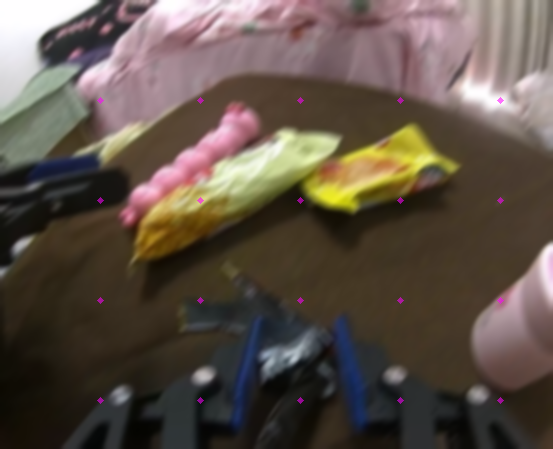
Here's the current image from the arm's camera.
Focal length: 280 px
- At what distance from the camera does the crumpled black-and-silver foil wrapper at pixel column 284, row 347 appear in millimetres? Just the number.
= 107
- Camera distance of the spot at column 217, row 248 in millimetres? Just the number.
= 177
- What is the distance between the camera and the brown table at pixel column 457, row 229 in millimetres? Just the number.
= 164
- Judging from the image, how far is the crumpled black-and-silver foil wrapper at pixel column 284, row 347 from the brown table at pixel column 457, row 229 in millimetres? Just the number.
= 142
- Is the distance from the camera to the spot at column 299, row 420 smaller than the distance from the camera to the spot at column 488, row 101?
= yes
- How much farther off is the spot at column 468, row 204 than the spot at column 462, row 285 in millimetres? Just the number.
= 44
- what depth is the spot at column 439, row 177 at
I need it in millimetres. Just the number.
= 179
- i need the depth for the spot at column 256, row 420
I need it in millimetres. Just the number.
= 104
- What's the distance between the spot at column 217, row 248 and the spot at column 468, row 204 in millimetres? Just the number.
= 187
